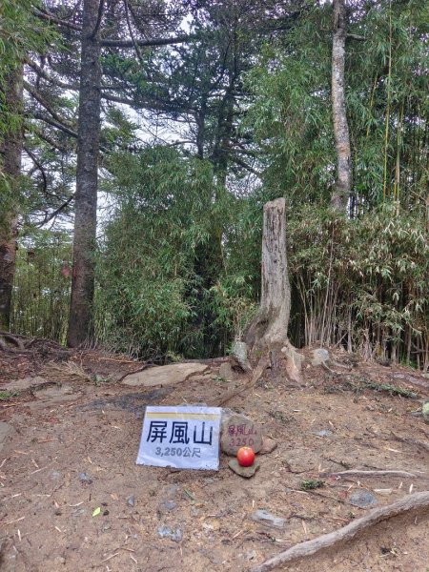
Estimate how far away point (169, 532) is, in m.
1.55
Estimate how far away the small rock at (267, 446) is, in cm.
200.8
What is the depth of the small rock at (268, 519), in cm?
157.2
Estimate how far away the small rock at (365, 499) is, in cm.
163.3
